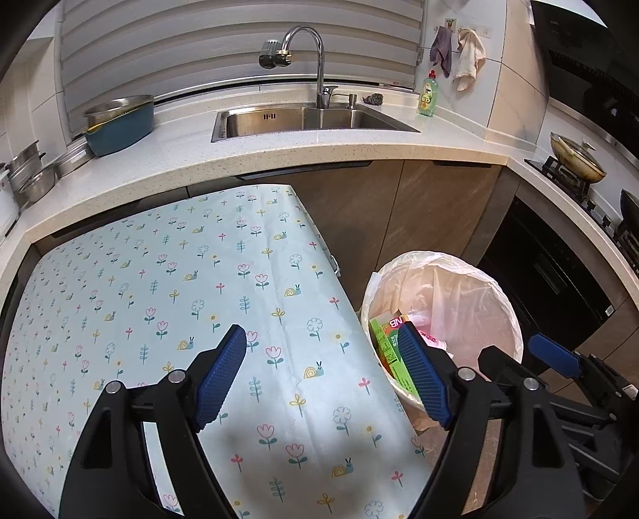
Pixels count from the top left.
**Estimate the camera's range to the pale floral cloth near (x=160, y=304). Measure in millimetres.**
Its depth is about 254 millimetres.

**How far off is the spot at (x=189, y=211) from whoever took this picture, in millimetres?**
Close to 393 millimetres.

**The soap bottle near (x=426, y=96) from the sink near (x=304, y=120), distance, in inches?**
About 21.4 inches.

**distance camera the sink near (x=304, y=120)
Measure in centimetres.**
It's about 84.3 centimetres away.

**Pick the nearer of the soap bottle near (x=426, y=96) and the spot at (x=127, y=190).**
Should be the spot at (x=127, y=190).

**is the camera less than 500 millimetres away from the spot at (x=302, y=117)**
no

